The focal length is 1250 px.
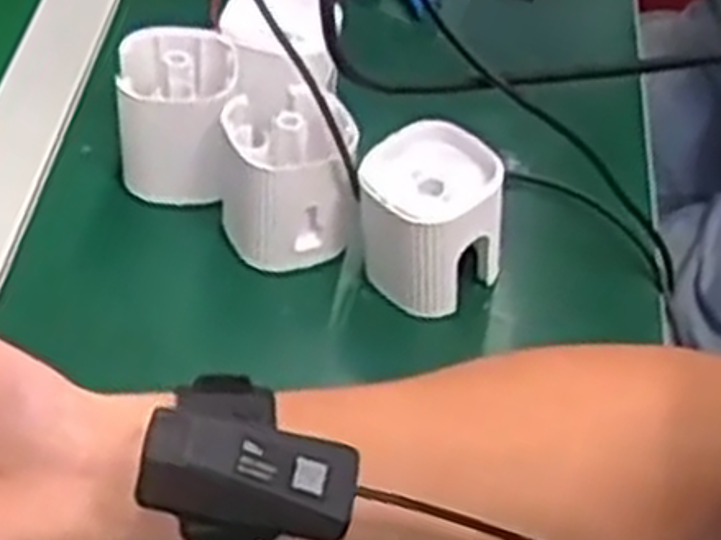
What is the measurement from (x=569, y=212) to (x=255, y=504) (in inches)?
10.89

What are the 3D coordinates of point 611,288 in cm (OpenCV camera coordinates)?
(12.0, 0.9, 59.7)

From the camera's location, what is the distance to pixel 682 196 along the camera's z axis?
0.962 metres

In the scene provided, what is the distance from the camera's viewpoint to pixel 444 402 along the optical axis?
451 mm

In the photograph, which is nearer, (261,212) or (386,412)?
(386,412)

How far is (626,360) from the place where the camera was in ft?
1.502

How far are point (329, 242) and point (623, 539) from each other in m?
0.201

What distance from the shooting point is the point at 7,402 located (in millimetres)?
427

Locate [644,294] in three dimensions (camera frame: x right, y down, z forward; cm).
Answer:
(13.6, 1.2, 59.5)

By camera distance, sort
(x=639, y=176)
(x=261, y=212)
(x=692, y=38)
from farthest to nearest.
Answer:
1. (x=692, y=38)
2. (x=639, y=176)
3. (x=261, y=212)

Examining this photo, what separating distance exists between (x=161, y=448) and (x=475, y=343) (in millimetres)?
216

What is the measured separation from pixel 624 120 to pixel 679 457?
0.241 m

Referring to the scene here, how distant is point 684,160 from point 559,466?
55.4 cm

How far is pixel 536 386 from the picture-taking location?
450 millimetres

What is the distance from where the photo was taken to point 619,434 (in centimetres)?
43.5

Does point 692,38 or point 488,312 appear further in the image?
point 692,38

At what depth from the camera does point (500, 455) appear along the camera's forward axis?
44.0cm

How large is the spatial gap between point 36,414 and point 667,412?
0.717 feet

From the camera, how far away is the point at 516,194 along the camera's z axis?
0.616 meters

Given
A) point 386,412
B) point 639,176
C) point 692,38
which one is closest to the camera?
point 386,412

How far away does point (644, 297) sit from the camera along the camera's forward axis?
0.595m

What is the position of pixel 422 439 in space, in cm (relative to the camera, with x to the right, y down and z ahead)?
(2.2, 6.1, 44.3)
